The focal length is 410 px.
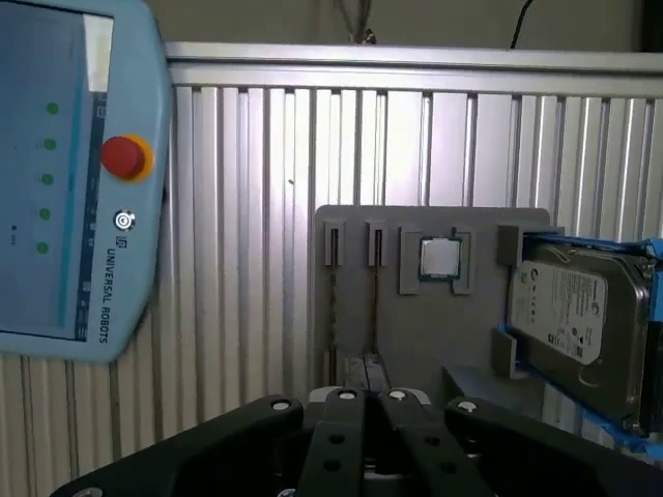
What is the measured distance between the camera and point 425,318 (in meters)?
0.364

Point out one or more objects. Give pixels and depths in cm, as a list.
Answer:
- small square silver processor chip (440, 260): 34.8 cm
- round red button (123, 157): 30.1 cm
- ram (375, 312): 35.7 cm
- flat grey plastic holder (414, 343): 36.6 cm

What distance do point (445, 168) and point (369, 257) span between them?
0.347 feet

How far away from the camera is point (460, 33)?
104.4 cm

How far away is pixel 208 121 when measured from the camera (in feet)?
1.150

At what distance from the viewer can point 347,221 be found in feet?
1.156

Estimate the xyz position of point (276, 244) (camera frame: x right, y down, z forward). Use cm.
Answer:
(-5.0, -0.8, 36.3)

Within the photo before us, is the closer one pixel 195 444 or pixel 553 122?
pixel 195 444

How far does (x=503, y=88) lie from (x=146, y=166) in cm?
30.6

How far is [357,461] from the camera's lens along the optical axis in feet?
0.276

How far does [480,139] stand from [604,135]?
0.372 feet

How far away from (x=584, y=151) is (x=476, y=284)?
153mm

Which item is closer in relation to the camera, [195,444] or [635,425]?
[195,444]

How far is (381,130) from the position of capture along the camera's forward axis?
14.01 inches

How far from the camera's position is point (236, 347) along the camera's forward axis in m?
0.371

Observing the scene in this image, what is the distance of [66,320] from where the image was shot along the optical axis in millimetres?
337

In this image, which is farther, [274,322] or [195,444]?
[274,322]

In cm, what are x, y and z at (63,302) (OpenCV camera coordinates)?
(-22.3, 4.1, 33.6)
